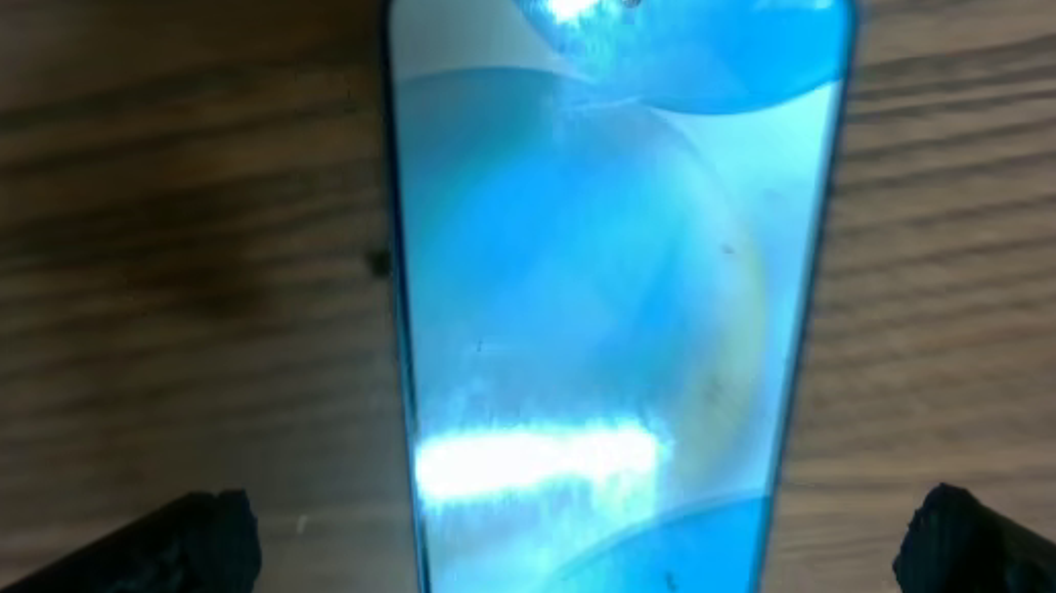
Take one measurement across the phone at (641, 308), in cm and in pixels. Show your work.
Actual size ≈ 7.9 cm
Edges: (398, 308), (805, 308)
Size in pixels = 805 − 398 = 407 px
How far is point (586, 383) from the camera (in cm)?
13.1
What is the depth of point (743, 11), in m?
0.109
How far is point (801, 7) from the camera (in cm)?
11.0
